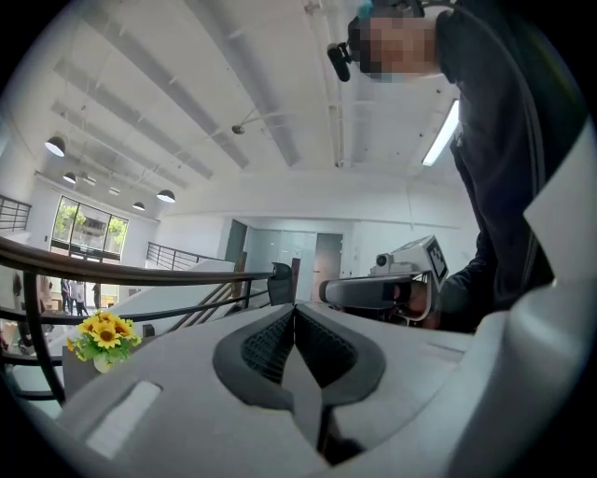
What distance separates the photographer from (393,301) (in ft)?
0.410

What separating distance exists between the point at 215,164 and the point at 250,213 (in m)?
2.030

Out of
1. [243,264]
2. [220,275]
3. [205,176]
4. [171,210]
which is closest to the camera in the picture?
[220,275]

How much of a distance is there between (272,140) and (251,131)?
1.745 ft

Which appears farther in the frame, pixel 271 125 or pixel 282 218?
pixel 282 218

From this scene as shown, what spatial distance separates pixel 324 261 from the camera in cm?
458.2

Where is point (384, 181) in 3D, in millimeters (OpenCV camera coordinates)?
(1888, -1204, 2637)

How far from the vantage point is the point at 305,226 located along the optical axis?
15.142ft

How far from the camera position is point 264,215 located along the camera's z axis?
129.00 inches

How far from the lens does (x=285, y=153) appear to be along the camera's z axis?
2946mm

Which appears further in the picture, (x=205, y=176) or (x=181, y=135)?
(x=205, y=176)

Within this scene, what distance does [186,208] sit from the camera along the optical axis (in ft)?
13.629

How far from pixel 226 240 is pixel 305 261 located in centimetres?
265.1

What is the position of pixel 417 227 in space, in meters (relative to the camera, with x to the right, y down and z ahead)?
(2.388, -0.199, 2.297)

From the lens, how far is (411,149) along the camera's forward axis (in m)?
2.026

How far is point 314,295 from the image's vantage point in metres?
4.421

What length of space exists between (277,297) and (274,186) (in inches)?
111.32

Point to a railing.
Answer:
(141, 274)
